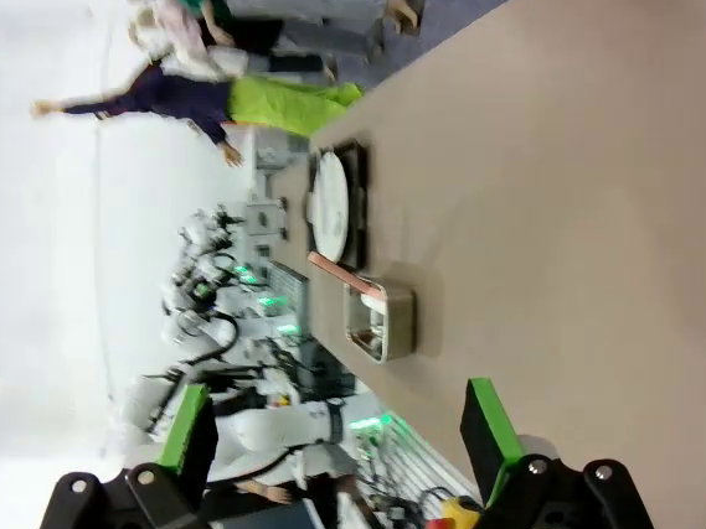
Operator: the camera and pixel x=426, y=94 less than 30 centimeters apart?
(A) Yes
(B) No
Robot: B
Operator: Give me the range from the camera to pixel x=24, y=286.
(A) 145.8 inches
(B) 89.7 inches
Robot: A
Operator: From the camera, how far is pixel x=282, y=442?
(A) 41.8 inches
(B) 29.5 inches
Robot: A
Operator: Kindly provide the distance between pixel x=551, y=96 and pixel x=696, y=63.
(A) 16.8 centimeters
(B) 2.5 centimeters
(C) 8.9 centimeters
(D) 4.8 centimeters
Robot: A
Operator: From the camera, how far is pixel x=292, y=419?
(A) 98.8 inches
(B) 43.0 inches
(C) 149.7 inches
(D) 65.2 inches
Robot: B
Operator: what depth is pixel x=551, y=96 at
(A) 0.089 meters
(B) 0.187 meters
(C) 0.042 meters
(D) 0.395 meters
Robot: D
